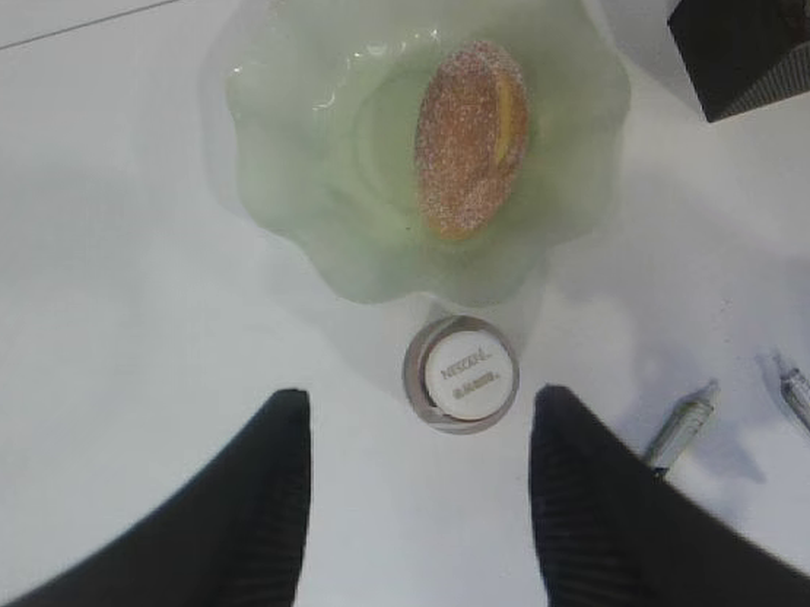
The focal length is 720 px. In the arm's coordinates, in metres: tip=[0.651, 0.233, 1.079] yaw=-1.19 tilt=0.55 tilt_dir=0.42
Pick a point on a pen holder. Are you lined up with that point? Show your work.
Pen holder: pixel (750, 54)
Going straight down, the gripper lands at: (423, 404)
Error right in the image ≈ 0.168 m
Error up in the image ≈ 0.176 m
Image right, in the arm's axes = (cos(yaw), sin(yaw)) = (cos(-1.19), sin(-1.19)) = (0.372, -0.928)
Image up, in the arm's axes = (-sin(yaw), cos(yaw)) = (0.928, 0.372)
Move = error right · image right + error up · image up = 0.168 · (0.372, -0.928) + 0.176 · (0.928, 0.372) = (0.226, -0.090) m
Goal = tip + move = (0.651, 0.233) + (0.226, -0.090) = (0.877, 0.143) m
Length of the move = √(0.226² + (-0.090)²) = 0.243 m
Lined up (within 0.02 m)? 0.243 ≥ 0.02, so no
